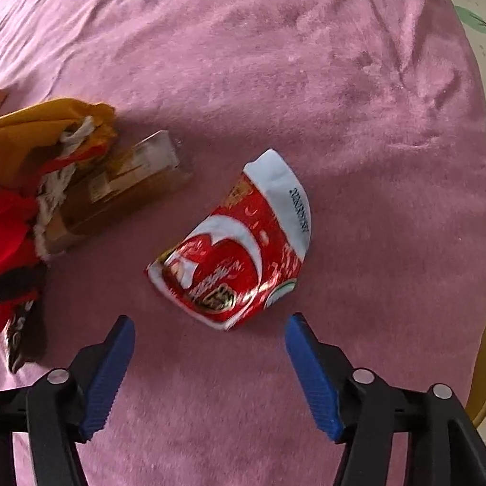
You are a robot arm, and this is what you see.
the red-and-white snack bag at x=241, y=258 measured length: 8.3 centimeters
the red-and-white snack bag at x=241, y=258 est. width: 5.1 centimeters
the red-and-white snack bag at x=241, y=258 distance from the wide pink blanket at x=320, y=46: 15.7 centimeters
